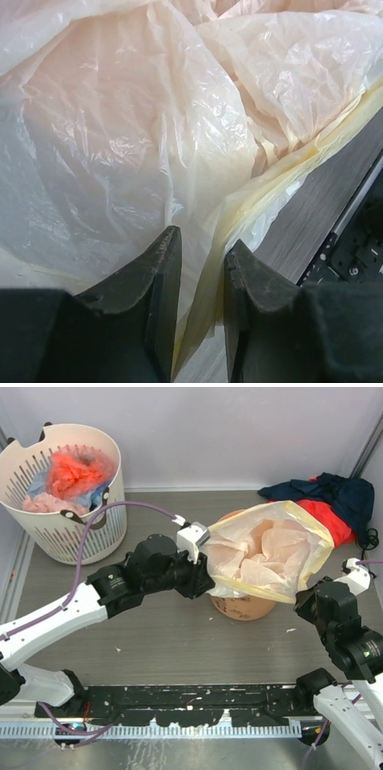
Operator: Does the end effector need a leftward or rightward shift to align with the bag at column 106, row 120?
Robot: left
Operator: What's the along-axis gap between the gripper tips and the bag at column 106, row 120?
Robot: 7.0 cm
